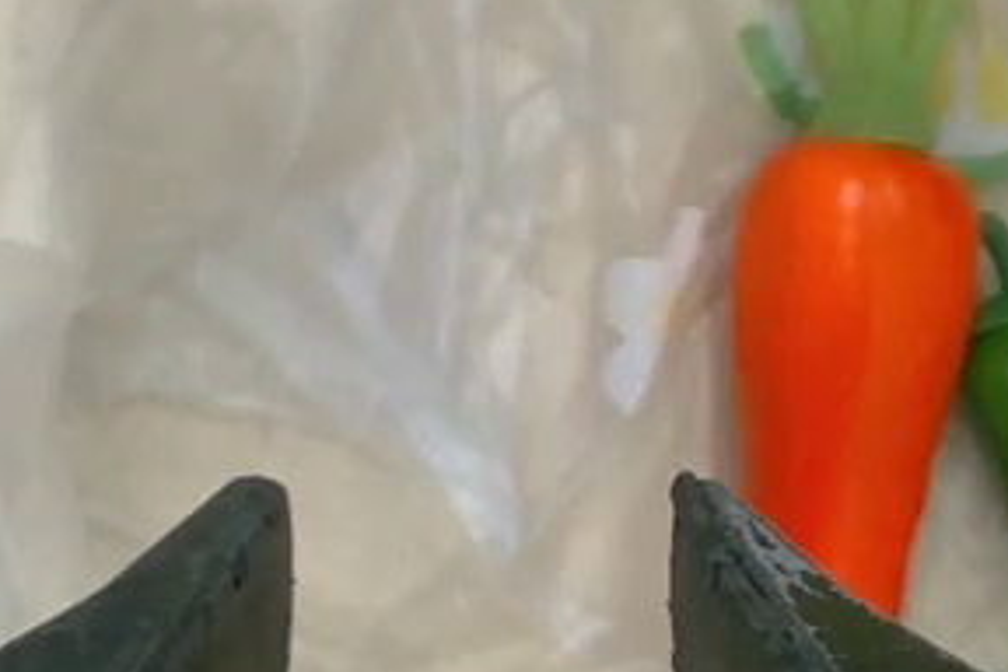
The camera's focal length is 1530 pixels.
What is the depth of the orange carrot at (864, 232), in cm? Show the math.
Actual size ≈ 4.3 cm
Endpoints: (739, 223), (977, 242)
Size in pixels = √((977 − 739)² + (242 − 223)²) = 239 px
Depth = focal length × actual size ÷ size in pixels = 1530 × 4.3 ÷ 239 = 27.5 cm
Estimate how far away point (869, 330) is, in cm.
26.9
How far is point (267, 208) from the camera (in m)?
0.292
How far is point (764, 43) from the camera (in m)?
0.297
